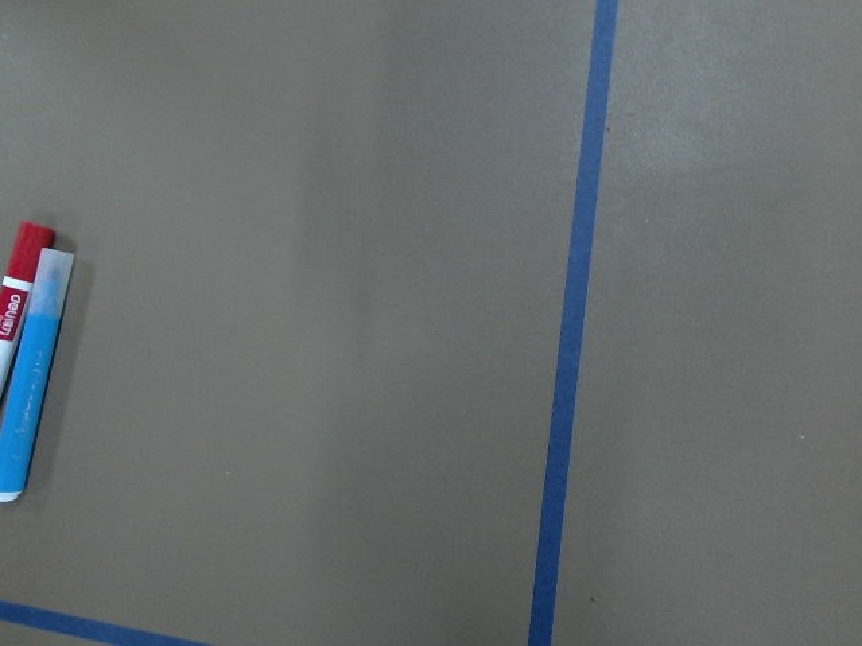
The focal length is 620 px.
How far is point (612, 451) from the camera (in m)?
0.282
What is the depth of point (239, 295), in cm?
32.0
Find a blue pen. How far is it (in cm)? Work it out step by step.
Position in the image: (24, 396)
Endpoints: (3, 501), (57, 250)
Size in pixels = √((57 − 3)² + (501 − 250)²) = 257 px
Actual size ≈ 13.3 cm
Depth = focal length × actual size ÷ size in pixels = 620 × 13.3 ÷ 257 = 32.1 cm
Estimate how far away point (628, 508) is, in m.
0.279
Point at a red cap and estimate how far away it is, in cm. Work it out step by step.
Position in the image: (34, 236)
Endpoints: (23, 279), (38, 225)
Size in pixels = √((38 − 23)² + (279 − 225)²) = 56 px
Actual size ≈ 2.9 cm
Depth = focal length × actual size ÷ size in pixels = 620 × 2.9 ÷ 56 = 32.1 cm
